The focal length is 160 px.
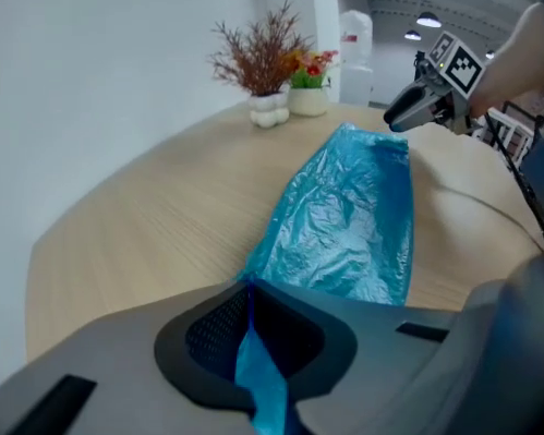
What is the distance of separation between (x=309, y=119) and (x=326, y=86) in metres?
0.115

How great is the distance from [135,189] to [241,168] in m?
0.234

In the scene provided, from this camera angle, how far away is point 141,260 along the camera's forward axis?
0.172m

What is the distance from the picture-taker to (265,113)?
36.3cm

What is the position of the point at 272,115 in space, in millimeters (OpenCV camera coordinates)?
(5, -260, 372)

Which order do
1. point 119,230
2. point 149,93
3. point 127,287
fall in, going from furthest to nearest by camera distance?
point 149,93 > point 119,230 > point 127,287

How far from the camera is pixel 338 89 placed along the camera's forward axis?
1081mm

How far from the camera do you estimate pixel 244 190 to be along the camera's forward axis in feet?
0.796

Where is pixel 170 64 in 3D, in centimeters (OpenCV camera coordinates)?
(-32.5, -49.9, 34.2)

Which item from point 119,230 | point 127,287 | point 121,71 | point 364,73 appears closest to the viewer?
point 127,287

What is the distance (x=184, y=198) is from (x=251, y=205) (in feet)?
0.374

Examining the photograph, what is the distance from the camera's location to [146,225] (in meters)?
0.209

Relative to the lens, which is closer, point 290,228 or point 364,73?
point 290,228

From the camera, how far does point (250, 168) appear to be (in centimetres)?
27.9

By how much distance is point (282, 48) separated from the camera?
10.50 inches

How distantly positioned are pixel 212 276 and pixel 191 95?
62.4 cm

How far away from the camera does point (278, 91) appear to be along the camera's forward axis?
34.5 centimetres

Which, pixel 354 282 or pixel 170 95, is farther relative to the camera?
pixel 170 95

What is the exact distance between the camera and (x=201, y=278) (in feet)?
0.521

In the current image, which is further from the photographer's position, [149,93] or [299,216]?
[149,93]

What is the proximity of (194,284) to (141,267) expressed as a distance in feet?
0.267

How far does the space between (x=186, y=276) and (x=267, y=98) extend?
15.85 inches

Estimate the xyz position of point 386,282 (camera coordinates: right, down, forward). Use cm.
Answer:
(11.7, 6.8, 15.0)
